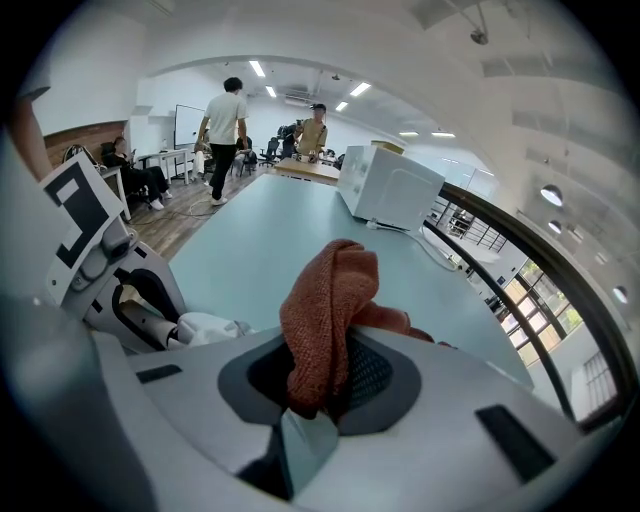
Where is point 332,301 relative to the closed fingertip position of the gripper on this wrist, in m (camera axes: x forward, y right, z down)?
(-0.020, 0.013, -0.023)

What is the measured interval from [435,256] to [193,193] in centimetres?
357.9

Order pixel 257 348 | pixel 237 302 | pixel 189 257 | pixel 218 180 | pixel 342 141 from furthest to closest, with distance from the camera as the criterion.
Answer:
pixel 342 141 > pixel 218 180 > pixel 189 257 > pixel 237 302 > pixel 257 348

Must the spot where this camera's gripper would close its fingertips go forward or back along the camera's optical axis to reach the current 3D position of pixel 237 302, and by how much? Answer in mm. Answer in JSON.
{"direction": "forward", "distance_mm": 88}

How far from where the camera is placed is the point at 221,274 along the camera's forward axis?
22.6cm

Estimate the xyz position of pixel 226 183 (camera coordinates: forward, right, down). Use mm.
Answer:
(2952, -2185, -1541)

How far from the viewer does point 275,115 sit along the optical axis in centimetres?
415.9

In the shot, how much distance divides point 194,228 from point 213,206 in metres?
0.67

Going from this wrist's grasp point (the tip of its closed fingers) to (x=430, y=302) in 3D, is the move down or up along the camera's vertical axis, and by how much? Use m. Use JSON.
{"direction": "down", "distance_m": 0.063}

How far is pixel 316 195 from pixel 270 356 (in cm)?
68.2

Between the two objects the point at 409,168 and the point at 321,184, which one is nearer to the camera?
the point at 409,168

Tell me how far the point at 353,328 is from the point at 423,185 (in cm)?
56.1

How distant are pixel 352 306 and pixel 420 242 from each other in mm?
584

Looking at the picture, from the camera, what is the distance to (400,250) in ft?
1.44

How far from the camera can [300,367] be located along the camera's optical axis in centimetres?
6.8

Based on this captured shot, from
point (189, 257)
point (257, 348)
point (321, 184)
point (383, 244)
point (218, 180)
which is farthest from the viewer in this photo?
point (218, 180)

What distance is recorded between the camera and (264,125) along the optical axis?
4.32 metres

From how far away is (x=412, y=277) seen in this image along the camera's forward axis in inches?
13.46

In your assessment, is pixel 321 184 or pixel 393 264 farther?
pixel 321 184

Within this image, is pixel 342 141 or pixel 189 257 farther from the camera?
pixel 342 141

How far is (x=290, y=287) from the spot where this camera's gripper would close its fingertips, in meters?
0.14

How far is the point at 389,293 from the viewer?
28.2 cm

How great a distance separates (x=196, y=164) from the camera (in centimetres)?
274.1

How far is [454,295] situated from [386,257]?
222 mm

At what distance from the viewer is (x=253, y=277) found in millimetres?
239

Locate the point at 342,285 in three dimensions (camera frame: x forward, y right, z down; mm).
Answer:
(93, 13, 22)

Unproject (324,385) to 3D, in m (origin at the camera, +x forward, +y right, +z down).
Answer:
(0.067, 0.001, 0.075)
